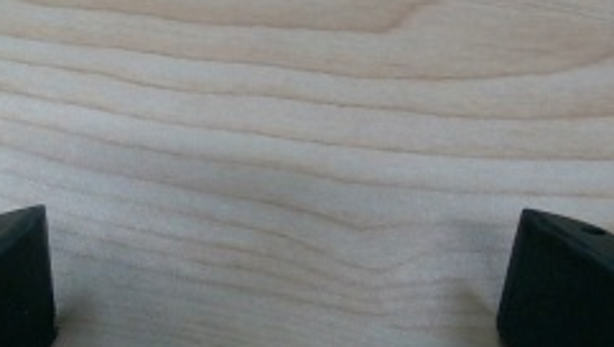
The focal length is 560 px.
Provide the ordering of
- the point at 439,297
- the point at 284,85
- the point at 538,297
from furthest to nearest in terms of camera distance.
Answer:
the point at 284,85 → the point at 439,297 → the point at 538,297

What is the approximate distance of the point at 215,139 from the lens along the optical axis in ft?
0.39

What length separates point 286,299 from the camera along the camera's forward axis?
10.2cm

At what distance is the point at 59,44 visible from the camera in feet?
0.42

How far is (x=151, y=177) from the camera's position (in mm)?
112

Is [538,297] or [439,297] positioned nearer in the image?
[538,297]

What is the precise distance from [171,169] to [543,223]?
6.8 centimetres

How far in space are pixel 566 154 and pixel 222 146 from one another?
0.240 ft

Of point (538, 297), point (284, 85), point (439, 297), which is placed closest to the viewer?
point (538, 297)

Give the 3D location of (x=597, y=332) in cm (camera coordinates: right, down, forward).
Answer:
(3.7, 2.1, 7.6)

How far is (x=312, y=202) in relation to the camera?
0.11 meters

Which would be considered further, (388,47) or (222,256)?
(388,47)

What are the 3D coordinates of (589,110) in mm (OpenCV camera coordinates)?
(62, -13, 135)

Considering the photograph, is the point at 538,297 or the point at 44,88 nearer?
the point at 538,297

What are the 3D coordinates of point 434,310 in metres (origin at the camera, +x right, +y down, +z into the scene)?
(0.023, 0.025, 0.105)

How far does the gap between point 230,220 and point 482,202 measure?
51 millimetres

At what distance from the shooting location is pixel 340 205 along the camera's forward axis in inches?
4.49

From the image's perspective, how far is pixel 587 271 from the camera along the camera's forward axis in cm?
7.8

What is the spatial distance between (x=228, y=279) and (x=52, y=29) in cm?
7.8

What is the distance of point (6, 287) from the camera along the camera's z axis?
68mm

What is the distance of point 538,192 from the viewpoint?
0.400 ft

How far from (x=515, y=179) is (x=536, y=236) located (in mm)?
38

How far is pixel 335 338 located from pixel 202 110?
56mm
